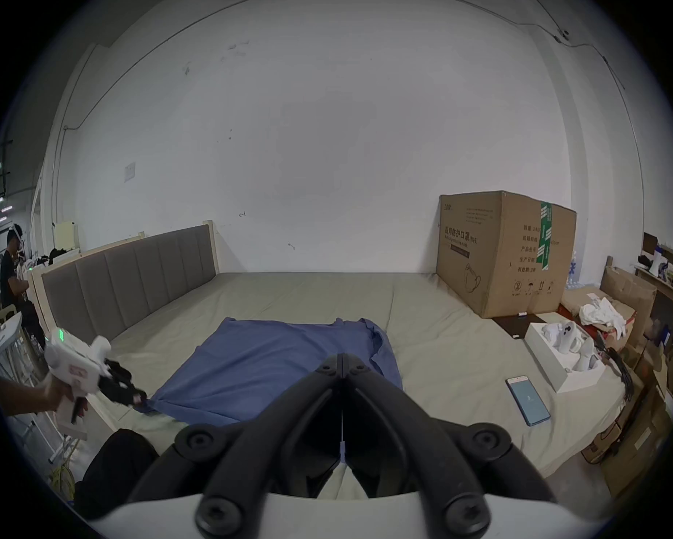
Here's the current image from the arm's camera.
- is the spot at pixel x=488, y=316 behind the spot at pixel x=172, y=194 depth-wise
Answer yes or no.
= No.
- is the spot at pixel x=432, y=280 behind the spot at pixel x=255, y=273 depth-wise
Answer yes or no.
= No.
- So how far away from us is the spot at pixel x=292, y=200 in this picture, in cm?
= 119.0
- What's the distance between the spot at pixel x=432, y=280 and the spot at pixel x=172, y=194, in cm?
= 195.0
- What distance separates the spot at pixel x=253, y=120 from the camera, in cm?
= 104.7
